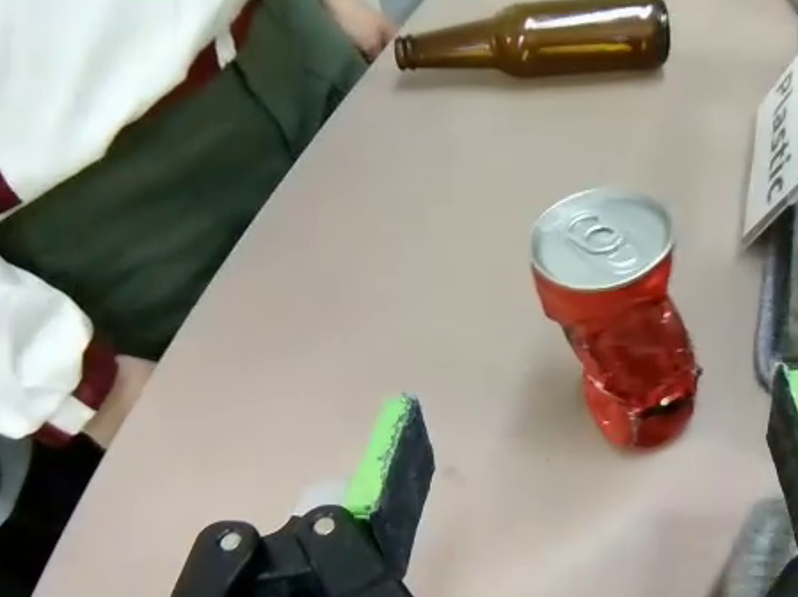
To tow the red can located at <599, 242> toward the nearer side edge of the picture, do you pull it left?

no

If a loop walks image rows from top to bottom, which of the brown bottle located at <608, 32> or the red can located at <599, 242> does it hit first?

the brown bottle

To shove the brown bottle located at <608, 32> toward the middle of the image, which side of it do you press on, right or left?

right

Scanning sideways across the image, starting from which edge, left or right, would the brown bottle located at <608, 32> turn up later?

left

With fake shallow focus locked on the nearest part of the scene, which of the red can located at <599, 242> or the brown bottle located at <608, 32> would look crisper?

the red can

